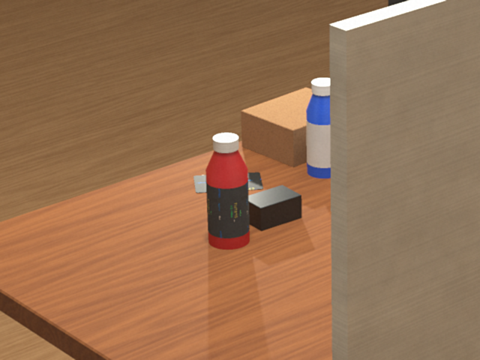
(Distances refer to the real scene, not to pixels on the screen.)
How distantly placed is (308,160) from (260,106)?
0.132 m

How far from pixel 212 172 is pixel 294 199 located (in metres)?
0.136

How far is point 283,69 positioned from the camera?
5067 millimetres

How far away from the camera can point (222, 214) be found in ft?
6.908

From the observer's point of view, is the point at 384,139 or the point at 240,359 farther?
the point at 240,359

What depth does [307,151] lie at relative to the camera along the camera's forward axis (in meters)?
2.311

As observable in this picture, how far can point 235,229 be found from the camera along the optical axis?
2114 mm

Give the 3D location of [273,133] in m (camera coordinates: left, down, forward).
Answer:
(-0.044, -0.061, 2.352)

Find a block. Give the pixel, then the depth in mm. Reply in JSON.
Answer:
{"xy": [274, 208], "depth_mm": 2167}

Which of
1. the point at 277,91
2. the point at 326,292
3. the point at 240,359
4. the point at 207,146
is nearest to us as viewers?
the point at 240,359

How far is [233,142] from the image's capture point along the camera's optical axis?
208.2 cm

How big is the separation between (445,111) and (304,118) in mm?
836

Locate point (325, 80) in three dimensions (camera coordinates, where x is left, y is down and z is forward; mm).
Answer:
(-108, -126, 2282)

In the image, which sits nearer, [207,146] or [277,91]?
[207,146]

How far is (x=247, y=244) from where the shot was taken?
2.136m

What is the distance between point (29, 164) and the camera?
14.727ft

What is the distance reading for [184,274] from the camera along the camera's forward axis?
6.779ft

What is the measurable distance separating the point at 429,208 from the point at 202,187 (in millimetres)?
767
